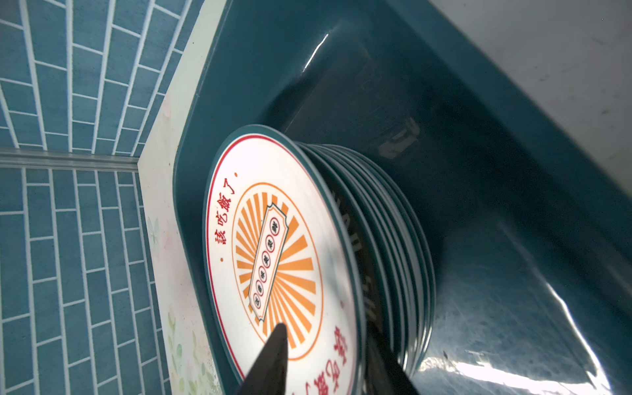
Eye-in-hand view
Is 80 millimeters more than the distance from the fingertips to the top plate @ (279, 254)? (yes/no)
yes
